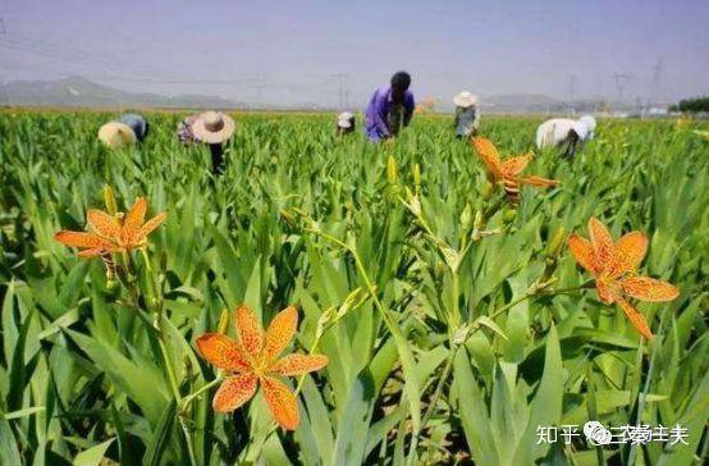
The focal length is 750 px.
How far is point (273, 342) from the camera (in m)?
0.31
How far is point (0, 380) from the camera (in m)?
0.38
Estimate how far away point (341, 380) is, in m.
0.39
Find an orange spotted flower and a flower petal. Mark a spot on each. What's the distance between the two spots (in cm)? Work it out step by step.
Orange spotted flower: at (259, 364), depth ≈ 31.0 cm
Flower petal: at (649, 288), depth ≈ 32.5 cm
Offset in the image plane ≈ 16.9 cm
Depth offset = 32.5 - 31.0 = 1.5 cm
Distance = sqrt(offset in the image plane^2 + depth offset^2) = sqrt(16.9^2 + 1.5^2) = 17.0 cm
